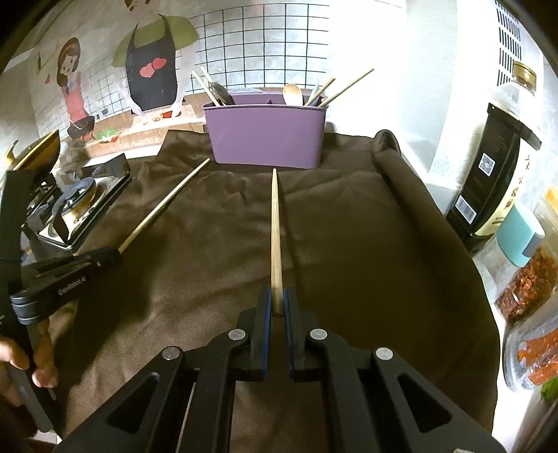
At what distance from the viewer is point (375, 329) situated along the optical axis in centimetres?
15.1

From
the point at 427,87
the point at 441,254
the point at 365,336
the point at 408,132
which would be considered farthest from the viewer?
the point at 408,132

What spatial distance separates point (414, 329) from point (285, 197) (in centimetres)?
21.0

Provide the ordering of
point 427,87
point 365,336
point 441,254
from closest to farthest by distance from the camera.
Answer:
point 365,336, point 441,254, point 427,87

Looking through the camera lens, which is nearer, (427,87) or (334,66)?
(427,87)

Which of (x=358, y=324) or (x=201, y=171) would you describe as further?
(x=201, y=171)

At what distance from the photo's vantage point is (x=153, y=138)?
0.45m

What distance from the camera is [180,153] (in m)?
0.36

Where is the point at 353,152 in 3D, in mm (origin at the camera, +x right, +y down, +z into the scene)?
(136, -150, 347)

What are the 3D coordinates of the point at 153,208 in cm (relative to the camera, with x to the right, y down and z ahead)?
(-17.4, -3.9, 26.3)

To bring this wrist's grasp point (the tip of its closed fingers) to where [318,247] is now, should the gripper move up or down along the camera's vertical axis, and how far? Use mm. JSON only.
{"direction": "up", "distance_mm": 26}

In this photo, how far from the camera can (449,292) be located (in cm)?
15.1

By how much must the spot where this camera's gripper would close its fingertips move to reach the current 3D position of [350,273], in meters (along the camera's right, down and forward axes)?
(0.067, -0.002, 0.063)

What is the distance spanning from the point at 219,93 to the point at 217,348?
36.6 cm

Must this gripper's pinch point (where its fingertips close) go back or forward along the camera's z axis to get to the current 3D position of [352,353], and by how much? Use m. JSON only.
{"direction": "back", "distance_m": 0.062}

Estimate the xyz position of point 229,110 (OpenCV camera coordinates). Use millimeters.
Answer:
(-70, -183, 267)

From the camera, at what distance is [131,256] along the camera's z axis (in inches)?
8.09

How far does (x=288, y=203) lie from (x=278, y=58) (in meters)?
0.30

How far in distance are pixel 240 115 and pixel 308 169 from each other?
0.13m

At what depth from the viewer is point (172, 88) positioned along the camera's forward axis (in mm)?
361

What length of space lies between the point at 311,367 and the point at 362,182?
0.904 feet

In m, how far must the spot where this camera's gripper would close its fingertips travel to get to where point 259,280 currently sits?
0.06

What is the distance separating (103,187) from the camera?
0.32 metres

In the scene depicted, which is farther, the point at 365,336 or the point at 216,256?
the point at 216,256

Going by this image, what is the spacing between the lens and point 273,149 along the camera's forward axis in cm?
30.7

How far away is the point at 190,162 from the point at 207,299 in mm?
262

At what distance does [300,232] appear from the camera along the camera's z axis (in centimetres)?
23.0
